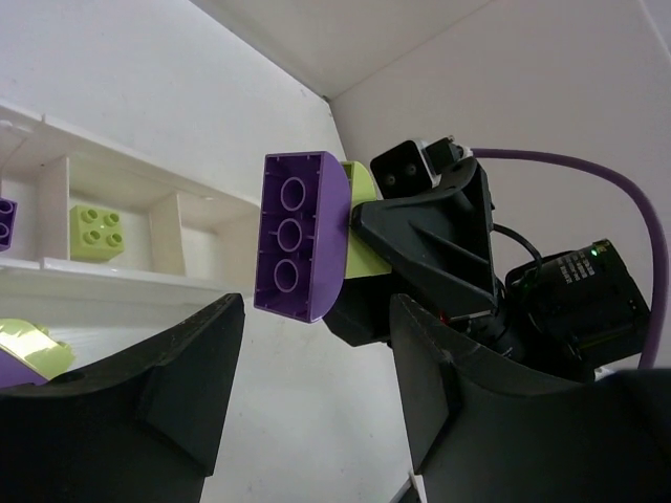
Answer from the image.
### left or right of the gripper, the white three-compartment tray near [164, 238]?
left

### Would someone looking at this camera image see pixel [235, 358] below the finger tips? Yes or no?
yes

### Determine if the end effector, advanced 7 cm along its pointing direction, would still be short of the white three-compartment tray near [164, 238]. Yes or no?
yes

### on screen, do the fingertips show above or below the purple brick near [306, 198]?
below

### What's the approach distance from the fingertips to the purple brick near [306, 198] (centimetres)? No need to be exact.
3 cm

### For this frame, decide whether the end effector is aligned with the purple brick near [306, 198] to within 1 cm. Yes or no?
no

